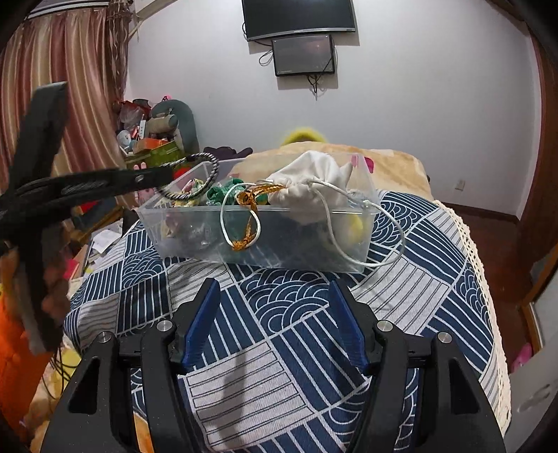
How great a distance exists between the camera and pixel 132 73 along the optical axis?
1380 millimetres

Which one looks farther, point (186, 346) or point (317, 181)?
point (317, 181)

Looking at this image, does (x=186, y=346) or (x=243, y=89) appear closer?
(x=186, y=346)

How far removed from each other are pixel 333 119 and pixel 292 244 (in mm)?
1422

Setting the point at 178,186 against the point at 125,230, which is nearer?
the point at 178,186

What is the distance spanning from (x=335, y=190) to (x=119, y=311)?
0.260 m

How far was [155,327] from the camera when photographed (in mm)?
69

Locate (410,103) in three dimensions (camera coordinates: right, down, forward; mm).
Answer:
(891, -827, 1093)

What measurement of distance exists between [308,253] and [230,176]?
0.677 feet

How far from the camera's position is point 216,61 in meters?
1.258

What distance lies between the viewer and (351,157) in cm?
28.0

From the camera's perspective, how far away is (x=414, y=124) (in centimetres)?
116.7

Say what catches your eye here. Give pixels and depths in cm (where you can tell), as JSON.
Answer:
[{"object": "blue-and-white patterned cloth", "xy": [297, 314], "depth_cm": 16.8}, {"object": "ring", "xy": [205, 173]}, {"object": "white drawstring pouch", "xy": [311, 187], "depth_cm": 15.2}]

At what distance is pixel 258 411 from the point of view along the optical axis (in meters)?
0.102

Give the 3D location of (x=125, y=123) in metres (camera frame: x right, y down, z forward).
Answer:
(-1.390, -0.954, 1.466)

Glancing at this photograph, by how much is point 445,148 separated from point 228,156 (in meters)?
1.482

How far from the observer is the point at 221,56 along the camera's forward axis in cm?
122.6

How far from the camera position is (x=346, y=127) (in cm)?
135.1
